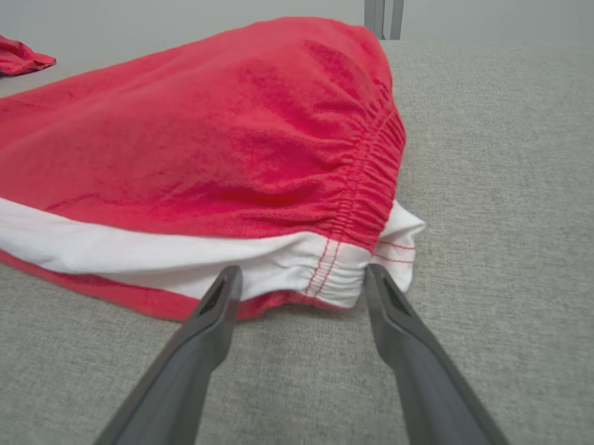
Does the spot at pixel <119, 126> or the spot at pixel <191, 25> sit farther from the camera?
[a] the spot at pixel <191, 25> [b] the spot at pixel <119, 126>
[a] the spot at pixel <191, 25>

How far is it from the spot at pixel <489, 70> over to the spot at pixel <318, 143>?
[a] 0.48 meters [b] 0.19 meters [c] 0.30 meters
[b] 0.19 meters

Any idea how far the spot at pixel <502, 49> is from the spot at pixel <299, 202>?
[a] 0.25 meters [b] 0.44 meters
[a] 0.25 meters

